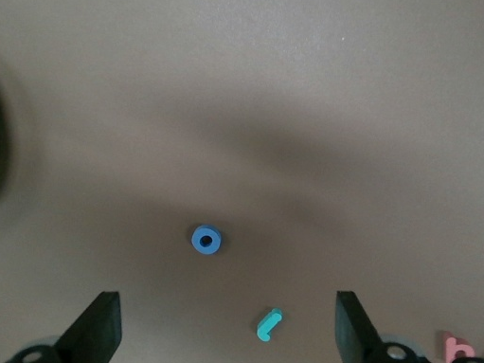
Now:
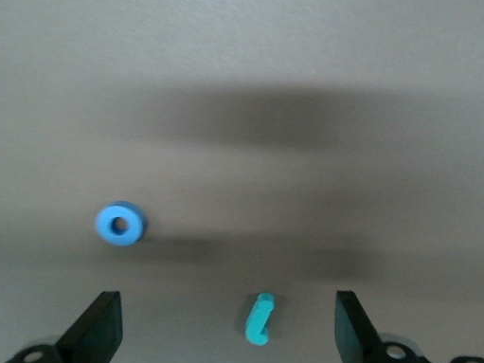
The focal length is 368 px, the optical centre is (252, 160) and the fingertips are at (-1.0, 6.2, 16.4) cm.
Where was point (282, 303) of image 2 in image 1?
[286, 318]
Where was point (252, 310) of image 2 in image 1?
[266, 317]
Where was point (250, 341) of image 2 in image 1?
[259, 337]
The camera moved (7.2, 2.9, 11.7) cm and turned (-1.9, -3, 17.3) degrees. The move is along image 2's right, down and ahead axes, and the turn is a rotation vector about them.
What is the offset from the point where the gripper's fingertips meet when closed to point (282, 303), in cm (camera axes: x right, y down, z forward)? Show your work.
In image 1: (286, 318)
Lens distortion: small
Corrected for the turn = (286, 318) rotated by (1.9, 3, -17.3) degrees = (348, 285)
Parallax in x = 348 − 282 = 66 px
Pixels from centre = 348 − 252 = 96 px
Depth = (focal length × move right − pixels from centre × move ahead) / parallax = (368 × 7.2 − 96 × 11.7) / 66 = (2649.6 − 1123.2) / 66 = 1526.4 / 66 = 23.1 cm
Right of the camera = (x − centre x) × depth / focal length = (282 − 252) × 23.1 / 368 = 1.9 cm
Down from the camera = (y − centre y) × depth / focal length = (303 − 160) × 23.1 / 368 = 9.0 cm
Offset = (right, down, depth) − fingertips = (1.9, 9.0, 23.1) − (-1.0, 6.2, 16.4) = (2.9, 2.8, 6.7) cm
Would the fingertips close on that exact spot? no
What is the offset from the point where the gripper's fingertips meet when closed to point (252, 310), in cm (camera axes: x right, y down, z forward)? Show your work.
In image 1: (266, 317)
Lens distortion: small
Corrected for the turn = (266, 317) rotated by (1.9, 3, -17.3) degrees = (329, 290)
Parallax in x = 329 − 252 = 77 px
Pixels from centre = 329 − 252 = 77 px
Depth = (focal length × move right − pixels from centre × move ahead) / parallax = (368 × 7.2 − 77 × 11.7) / 77 = (2649.6 − 900.9) / 77 = 1748.7 / 77 = 22.7 cm
Right of the camera = (x − centre x) × depth / focal length = (252 − 252) × 22.7 / 368 = 0.0 cm
Down from the camera = (y − centre y) × depth / focal length = (310 − 160) × 22.7 / 368 = 9.3 cm
Offset = (right, down, depth) − fingertips = (0.0, 9.3, 22.7) − (-1.0, 6.2, 16.4) = (1.0, 3.1, 6.3) cm
Would the fingertips close on that exact spot? no
